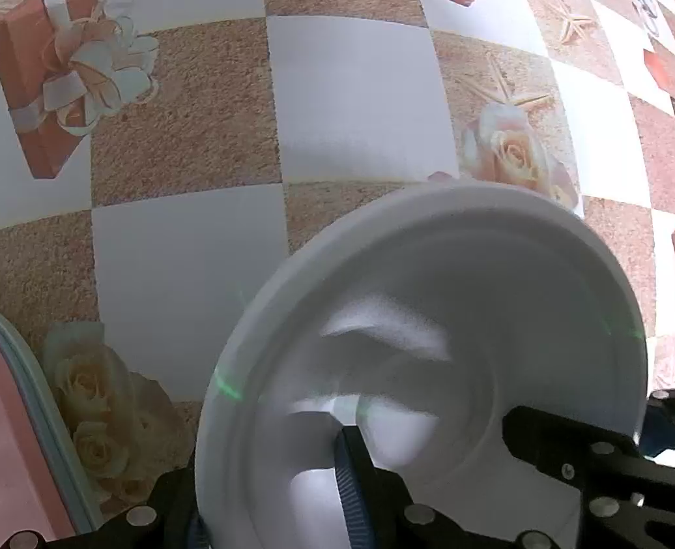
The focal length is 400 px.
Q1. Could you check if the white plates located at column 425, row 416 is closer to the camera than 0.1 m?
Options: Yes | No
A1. No

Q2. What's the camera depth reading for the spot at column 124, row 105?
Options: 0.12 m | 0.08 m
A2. 0.12 m

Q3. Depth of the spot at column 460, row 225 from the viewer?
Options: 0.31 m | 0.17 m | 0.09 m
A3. 0.09 m

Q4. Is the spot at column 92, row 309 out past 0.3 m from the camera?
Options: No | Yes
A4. No

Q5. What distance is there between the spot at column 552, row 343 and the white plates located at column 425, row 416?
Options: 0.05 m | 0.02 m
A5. 0.05 m

